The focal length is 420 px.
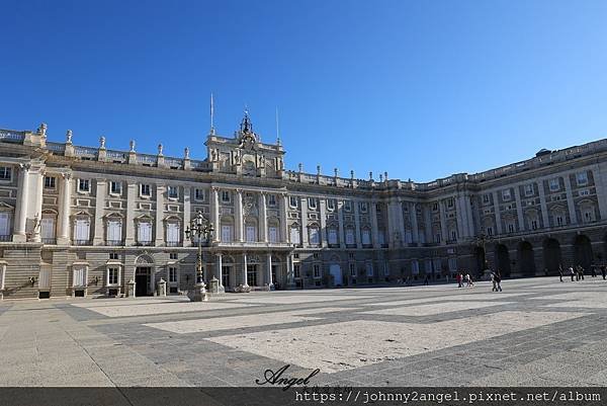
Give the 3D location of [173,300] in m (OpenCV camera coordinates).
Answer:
(-10.72, 8.01, 34.81)

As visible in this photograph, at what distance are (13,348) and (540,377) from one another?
10.6 m

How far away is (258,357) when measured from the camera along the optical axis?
768 cm

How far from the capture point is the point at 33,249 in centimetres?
4066

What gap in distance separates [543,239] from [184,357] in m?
59.8

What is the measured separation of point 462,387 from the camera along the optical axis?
5.34m

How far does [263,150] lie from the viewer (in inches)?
2338

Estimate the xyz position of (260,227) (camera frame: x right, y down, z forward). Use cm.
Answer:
(-579, 327, 5681)

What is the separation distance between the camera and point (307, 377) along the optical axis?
20.2 ft

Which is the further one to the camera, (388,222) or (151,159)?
(388,222)

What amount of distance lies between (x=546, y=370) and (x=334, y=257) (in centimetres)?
5738

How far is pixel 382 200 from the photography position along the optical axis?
6956 cm

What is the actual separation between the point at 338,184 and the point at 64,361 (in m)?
59.3

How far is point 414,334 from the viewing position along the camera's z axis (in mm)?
9688

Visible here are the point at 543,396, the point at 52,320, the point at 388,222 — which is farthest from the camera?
the point at 388,222

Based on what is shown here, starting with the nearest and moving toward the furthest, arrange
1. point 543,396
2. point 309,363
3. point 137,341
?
point 543,396, point 309,363, point 137,341

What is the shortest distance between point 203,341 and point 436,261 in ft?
210

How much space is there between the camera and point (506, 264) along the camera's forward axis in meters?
64.2

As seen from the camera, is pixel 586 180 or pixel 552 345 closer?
pixel 552 345

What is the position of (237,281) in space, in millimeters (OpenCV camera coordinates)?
(-8444, 10056, 53781)

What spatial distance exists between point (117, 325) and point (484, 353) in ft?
39.6

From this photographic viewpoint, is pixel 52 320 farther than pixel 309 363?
Yes

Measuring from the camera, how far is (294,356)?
764 cm
